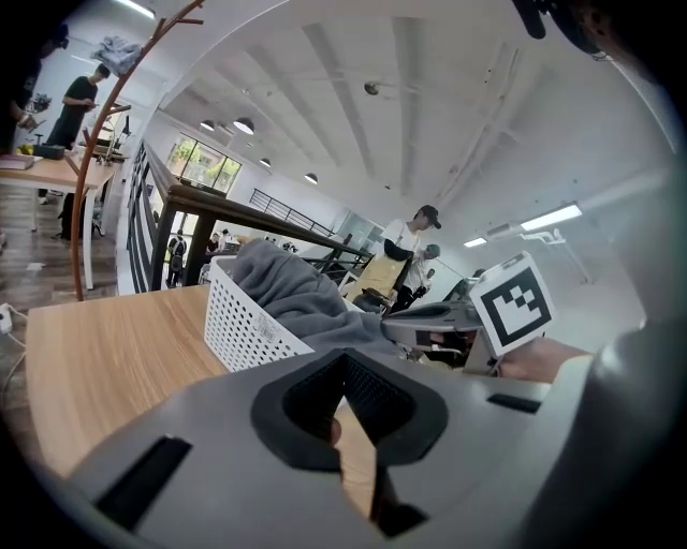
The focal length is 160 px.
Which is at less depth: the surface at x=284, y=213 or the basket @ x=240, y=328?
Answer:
basket @ x=240, y=328
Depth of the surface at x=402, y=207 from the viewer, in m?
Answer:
5.62
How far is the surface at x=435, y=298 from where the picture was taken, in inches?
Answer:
199
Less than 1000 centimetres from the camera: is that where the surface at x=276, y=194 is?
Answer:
Yes.
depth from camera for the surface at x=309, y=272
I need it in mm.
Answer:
282
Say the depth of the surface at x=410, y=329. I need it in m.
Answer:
0.17
